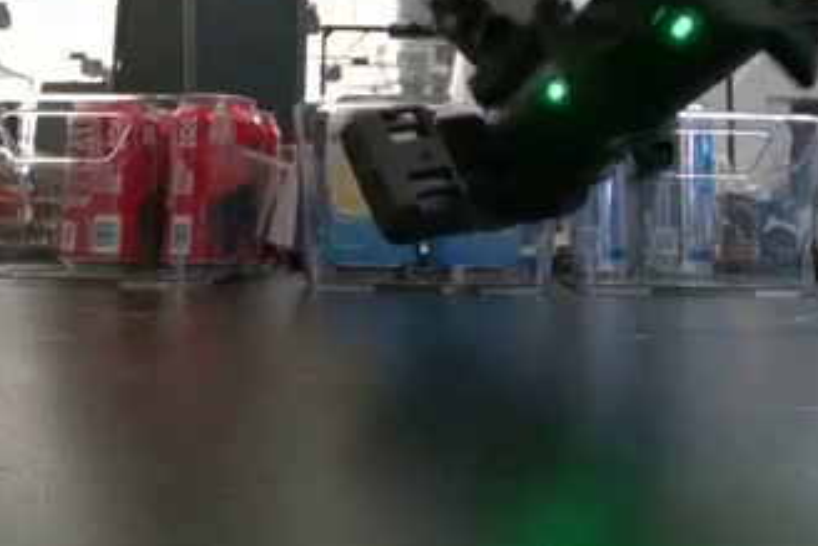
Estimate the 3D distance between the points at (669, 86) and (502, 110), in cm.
8.0
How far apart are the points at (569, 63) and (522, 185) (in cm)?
6.5
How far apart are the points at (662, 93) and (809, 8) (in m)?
0.057
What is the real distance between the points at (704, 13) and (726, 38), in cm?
1.2
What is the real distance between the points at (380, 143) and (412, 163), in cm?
1.5
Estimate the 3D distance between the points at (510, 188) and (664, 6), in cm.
10.8
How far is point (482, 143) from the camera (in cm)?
35.1
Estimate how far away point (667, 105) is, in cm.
31.2
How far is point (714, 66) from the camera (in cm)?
29.3
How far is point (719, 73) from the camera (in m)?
0.298
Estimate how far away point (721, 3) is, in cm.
27.7
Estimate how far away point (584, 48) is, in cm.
31.3
